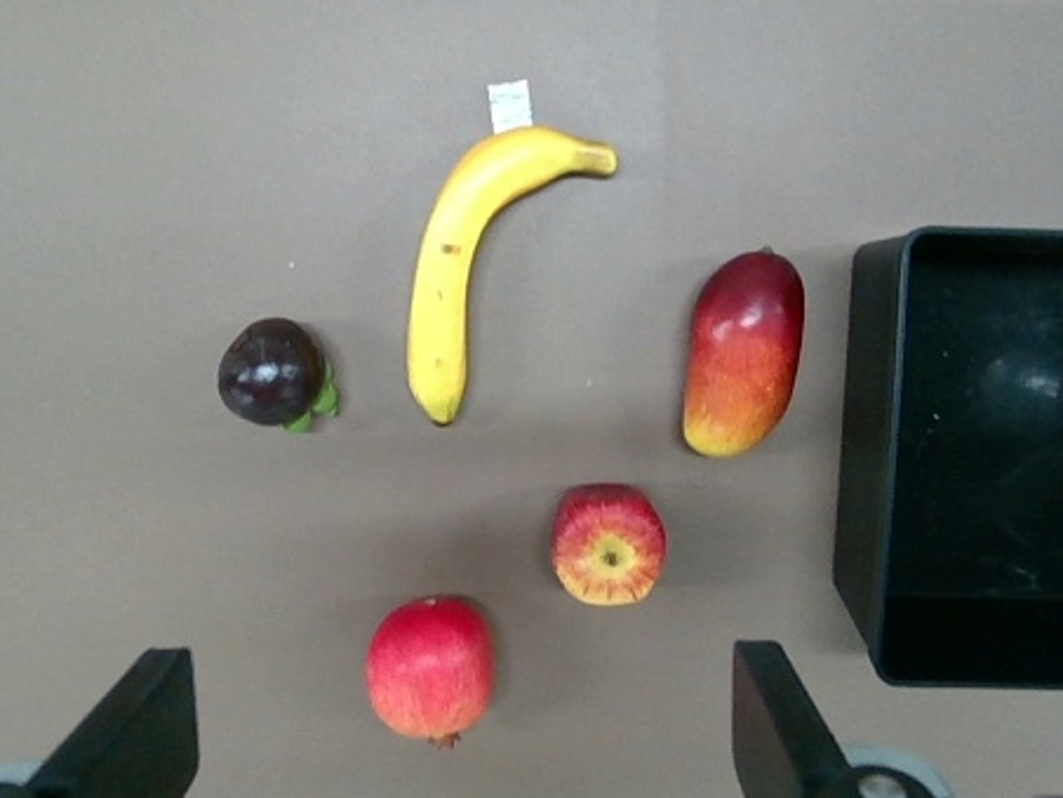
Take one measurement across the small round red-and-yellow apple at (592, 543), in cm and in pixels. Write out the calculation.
Real span ≈ 6.5 cm
Endpoints: (551, 543), (666, 543)
Span in the image = 666 - 551 = 115 px
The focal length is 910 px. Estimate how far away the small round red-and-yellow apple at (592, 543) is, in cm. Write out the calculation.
Distance = focal length × real span / span in the image = 910 × 6.5 / 115 = 51.4 cm
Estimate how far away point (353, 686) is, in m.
0.584
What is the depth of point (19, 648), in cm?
58.5
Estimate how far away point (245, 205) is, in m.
0.553
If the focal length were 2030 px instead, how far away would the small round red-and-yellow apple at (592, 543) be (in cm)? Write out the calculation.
Distance = focal length × real span / span in the image = 2030 × 6.5 / 115 = 114.7 cm
